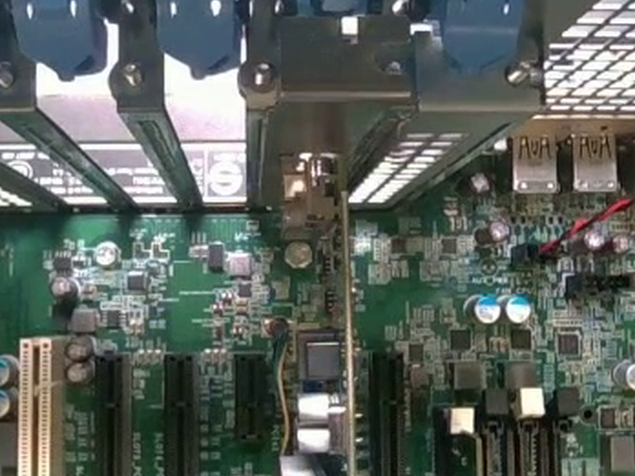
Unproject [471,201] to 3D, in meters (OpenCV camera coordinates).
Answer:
(0.047, -0.011, 0.227)

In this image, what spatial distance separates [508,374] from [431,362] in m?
0.02

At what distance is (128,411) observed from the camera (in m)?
0.21

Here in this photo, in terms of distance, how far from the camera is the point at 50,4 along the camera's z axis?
3.82 inches

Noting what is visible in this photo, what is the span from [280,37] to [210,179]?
113mm

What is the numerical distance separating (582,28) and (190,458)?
0.503 feet

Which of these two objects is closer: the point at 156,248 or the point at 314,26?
the point at 314,26

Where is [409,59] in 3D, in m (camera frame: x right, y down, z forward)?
(0.014, -0.028, 0.114)

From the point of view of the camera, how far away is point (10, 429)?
7.93 inches

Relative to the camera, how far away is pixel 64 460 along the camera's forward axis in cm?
20.5

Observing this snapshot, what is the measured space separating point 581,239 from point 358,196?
72 millimetres

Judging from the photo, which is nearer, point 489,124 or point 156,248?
point 489,124

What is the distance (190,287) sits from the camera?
216 mm

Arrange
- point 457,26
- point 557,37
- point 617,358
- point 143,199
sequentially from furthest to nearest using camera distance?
point 617,358
point 143,199
point 557,37
point 457,26

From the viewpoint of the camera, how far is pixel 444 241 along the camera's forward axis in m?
0.23

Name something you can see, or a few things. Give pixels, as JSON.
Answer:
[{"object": "gpu", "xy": [314, 380]}]

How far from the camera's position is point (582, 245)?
22.0cm

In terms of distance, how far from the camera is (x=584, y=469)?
8.71 inches
